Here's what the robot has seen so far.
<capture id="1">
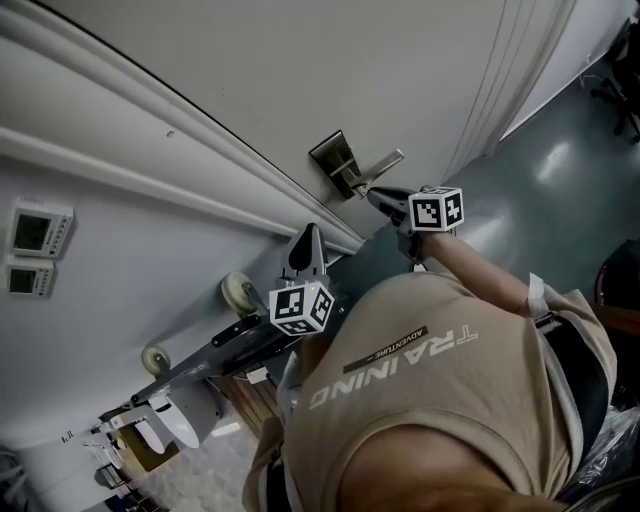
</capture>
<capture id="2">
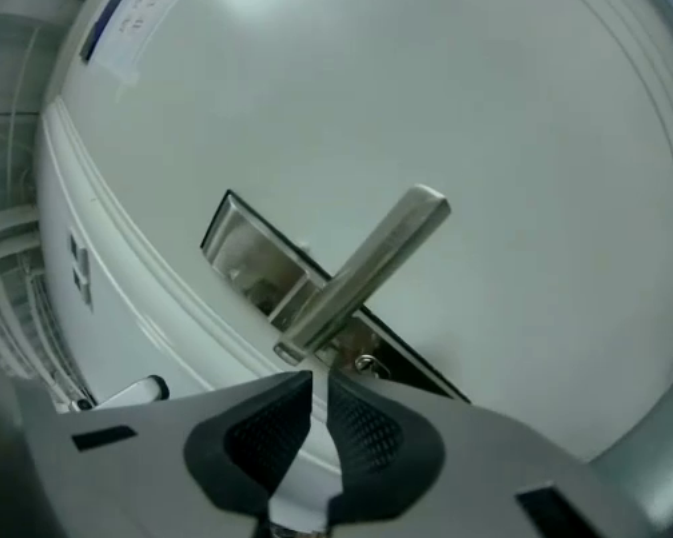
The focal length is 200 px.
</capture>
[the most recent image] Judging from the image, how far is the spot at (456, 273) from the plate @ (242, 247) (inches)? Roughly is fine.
7 inches
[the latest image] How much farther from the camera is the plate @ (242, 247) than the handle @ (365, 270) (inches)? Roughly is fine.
3 inches
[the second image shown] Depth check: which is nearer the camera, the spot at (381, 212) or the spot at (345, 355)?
The spot at (381, 212)
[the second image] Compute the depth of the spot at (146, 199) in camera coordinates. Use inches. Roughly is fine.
7 inches
